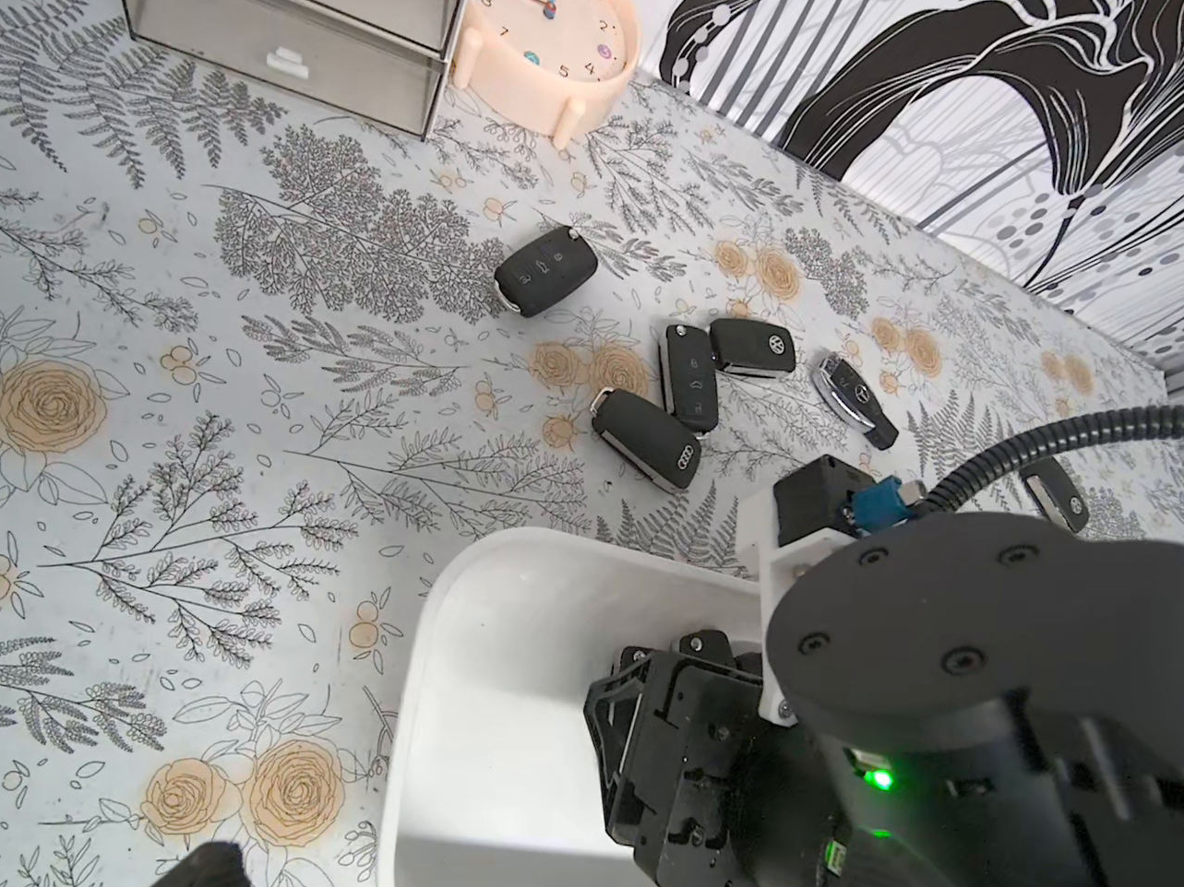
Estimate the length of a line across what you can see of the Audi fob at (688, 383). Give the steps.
Actual size ≈ 6.4 cm
Endpoints: (685, 325), (692, 430)
Size in pixels = √((692 − 685)² + (430 − 325)²) = 105 px
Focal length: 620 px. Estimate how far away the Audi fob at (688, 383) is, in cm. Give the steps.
Depth = focal length × actual size ÷ size in pixels = 620 × 6.4 ÷ 105 = 37.8 cm
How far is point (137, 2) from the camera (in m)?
0.298
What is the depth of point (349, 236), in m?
0.334
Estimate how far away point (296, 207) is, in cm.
32.7
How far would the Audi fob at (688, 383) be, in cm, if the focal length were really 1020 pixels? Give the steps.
Depth = focal length × actual size ÷ size in pixels = 1020 × 6.4 ÷ 105 = 62.2 cm
